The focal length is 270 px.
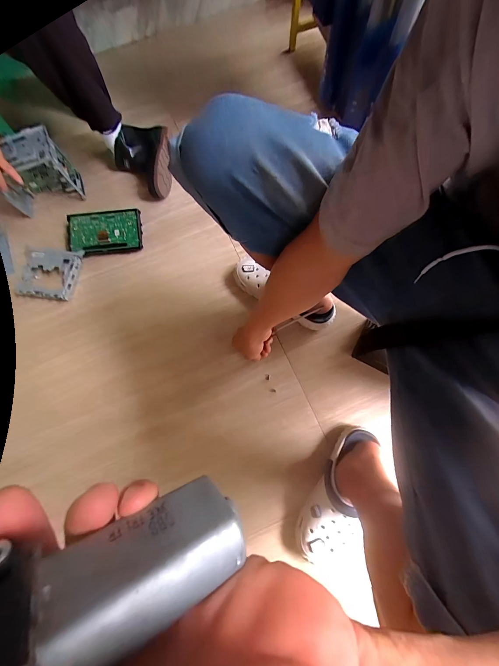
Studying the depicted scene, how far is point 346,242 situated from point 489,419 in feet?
0.73

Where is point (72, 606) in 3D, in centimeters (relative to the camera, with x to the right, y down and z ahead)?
(-5.1, 7.9, 7.9)

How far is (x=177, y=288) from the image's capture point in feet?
2.44

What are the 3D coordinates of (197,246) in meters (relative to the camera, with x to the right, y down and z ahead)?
(-0.150, -0.246, 0.781)

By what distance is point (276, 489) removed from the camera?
594 mm

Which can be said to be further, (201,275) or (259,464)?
(201,275)

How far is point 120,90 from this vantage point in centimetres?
86.1

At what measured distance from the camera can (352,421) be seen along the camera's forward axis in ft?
2.08

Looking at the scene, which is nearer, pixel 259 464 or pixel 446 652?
pixel 446 652

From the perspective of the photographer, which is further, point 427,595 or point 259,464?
point 259,464

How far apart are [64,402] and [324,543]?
0.66m

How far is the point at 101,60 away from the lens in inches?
32.18

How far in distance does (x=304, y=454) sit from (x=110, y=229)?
76.2cm

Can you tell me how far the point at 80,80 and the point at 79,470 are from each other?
81.4 cm

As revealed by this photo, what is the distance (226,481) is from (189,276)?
20.35 inches

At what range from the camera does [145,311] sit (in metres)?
0.72

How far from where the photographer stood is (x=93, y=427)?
647 millimetres

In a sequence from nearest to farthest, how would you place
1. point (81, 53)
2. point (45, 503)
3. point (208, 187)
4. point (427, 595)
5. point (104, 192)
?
point (427, 595)
point (208, 187)
point (81, 53)
point (45, 503)
point (104, 192)

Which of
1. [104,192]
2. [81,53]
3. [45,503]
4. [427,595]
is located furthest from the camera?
[104,192]

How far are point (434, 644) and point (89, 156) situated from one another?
43.46 inches

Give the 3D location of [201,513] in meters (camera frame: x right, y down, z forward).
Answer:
(-0.019, 0.070, 0.106)

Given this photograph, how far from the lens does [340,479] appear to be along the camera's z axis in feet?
1.68

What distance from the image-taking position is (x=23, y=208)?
0.76 meters
